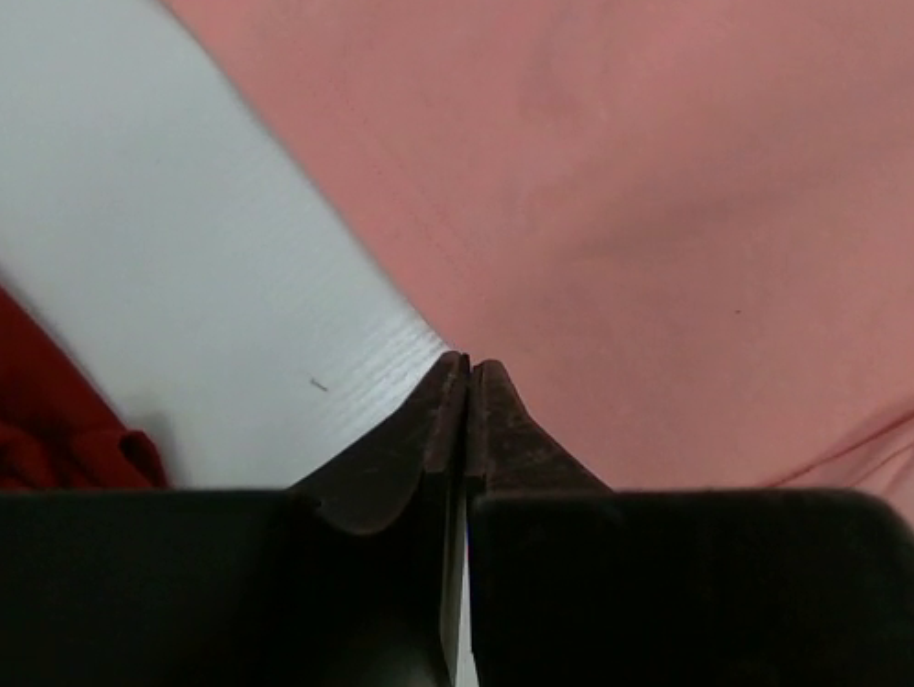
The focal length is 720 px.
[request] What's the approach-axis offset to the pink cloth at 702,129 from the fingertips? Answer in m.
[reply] 0.099 m from the fingertips.
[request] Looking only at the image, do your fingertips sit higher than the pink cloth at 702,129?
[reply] No.
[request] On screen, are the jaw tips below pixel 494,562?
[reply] No.
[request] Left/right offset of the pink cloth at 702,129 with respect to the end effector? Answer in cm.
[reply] Just about 6.9 cm right.
